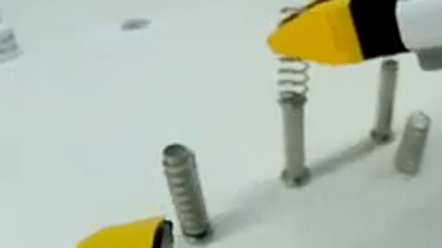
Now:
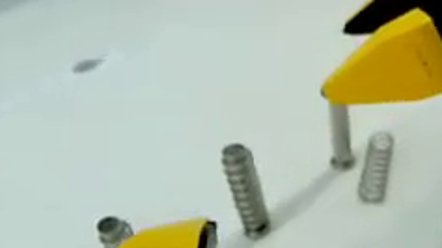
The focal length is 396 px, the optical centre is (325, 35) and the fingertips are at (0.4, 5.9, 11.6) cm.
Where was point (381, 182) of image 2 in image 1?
[416, 156]
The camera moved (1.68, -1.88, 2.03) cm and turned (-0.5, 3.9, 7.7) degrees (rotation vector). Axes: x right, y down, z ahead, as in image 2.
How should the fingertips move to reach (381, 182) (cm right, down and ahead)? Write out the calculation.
Match in image 1: (416, 156)
Lens distortion: small
With the camera's turn undone = (416, 156) rotated by (0.5, -3.9, -7.7) degrees = (403, 139)
Disparity in y = 139 − 182 = -43 px
Pixels from centre = 139 − 35 = 104 px
Depth = (focal length × move down − pixels from centre × move ahead) ÷ disparity = (396 × (-1.88) − 104 × 2.03) ÷ (-43) = (-744.48 − 211.12) ÷ (-43) = -955.6 ÷ (-43) = 22.2 cm
Right of the camera ≈ 3.4 cm
Down from the camera ≈ 8.7 cm
From the fingertips = (right, down, depth) − fingertips = (3.4, 8.7, 22.2) − (0.4, 5.9, 11.6) = (3.0, 2.8, 10.6) cm
Between the fingers? no
